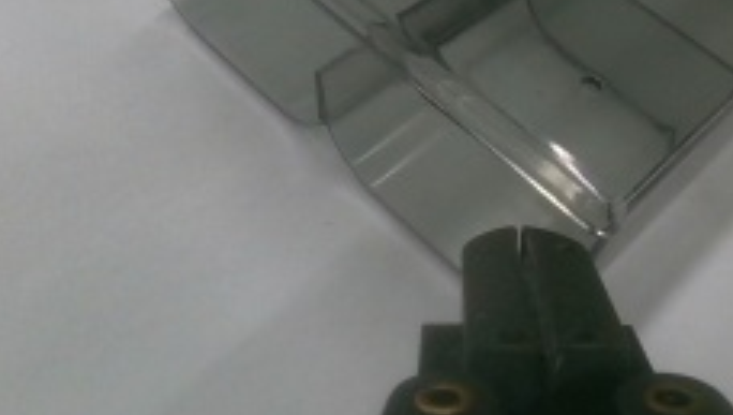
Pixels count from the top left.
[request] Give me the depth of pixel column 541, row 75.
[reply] Around 163 millimeters.
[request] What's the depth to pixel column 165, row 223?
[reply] Around 145 millimeters.
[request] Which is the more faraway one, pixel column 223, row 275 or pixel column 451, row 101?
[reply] Pixel column 223, row 275.
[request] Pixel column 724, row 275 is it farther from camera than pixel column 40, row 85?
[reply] Nope.
